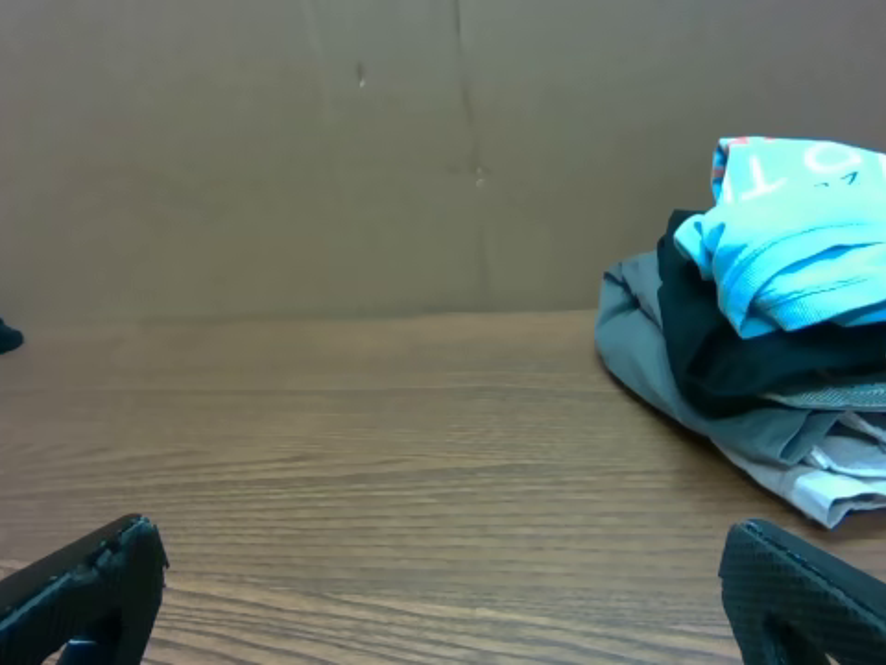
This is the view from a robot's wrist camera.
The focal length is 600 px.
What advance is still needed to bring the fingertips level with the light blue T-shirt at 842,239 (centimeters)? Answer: Around 24.2 centimeters forward.
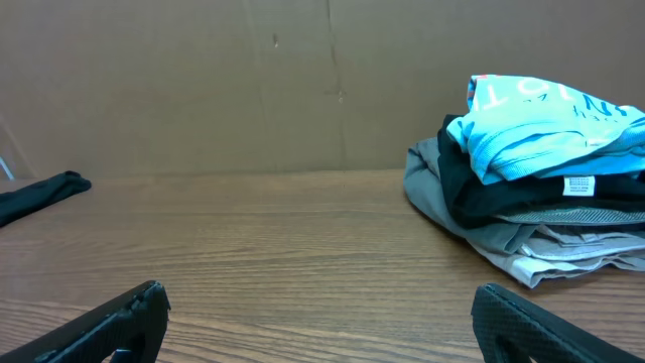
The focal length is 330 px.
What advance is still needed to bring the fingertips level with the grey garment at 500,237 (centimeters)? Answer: Around 20.4 centimeters forward.
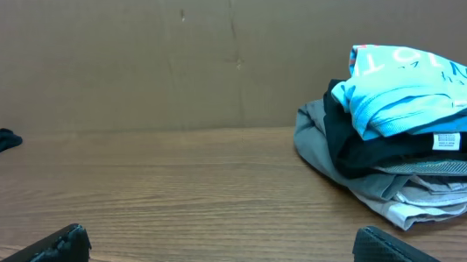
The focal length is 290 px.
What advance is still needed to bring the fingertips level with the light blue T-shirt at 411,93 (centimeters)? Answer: Around 24.2 centimeters forward.
